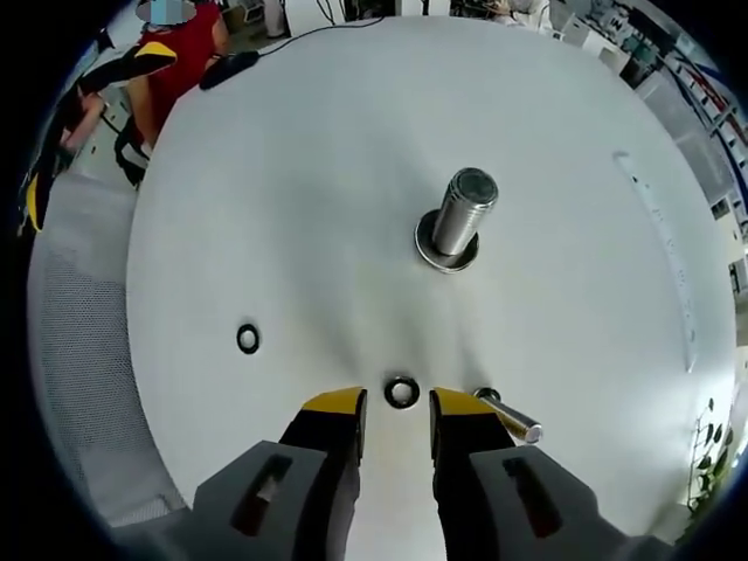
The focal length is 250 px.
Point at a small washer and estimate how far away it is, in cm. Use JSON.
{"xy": [402, 392], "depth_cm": 13.0}
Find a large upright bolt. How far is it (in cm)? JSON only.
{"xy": [458, 217], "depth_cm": 9.3}
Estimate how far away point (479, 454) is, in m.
0.059
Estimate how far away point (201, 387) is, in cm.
13.2
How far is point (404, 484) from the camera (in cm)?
11.5
